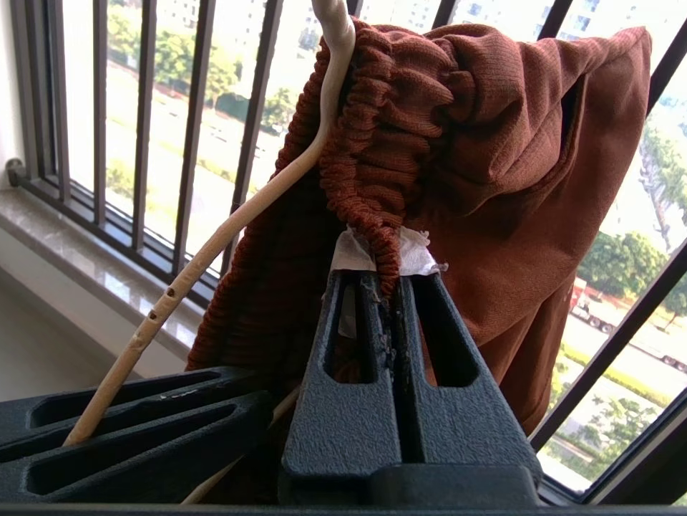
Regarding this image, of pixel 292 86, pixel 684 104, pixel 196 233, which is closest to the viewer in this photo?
pixel 684 104

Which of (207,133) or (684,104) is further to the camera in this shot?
(207,133)

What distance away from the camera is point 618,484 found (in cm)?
67.8

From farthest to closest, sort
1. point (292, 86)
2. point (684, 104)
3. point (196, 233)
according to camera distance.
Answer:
point (196, 233)
point (292, 86)
point (684, 104)

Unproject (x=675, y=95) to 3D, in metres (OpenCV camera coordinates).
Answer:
(0.341, -0.166, 0.472)

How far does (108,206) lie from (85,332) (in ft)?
1.033

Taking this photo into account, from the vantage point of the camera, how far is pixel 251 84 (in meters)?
0.712

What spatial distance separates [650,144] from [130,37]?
2.694ft

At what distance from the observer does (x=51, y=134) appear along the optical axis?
3.586ft

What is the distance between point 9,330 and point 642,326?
1319mm

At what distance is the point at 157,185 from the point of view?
3.112ft

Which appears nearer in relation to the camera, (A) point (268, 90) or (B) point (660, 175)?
(B) point (660, 175)

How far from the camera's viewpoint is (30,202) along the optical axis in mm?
1121

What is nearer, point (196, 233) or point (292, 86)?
point (292, 86)

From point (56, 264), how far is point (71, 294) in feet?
0.295

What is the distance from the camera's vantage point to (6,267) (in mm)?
1192

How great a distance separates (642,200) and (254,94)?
1.795ft

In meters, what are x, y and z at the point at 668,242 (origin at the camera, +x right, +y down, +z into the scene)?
(0.380, -0.018, 0.537)

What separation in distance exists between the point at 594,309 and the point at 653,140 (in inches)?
8.98

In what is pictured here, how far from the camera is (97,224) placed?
1.042 meters

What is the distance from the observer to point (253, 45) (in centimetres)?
68.3

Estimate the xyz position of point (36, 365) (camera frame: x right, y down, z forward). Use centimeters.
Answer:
(-71.5, 25.1, 106.2)

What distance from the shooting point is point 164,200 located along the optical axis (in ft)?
3.143
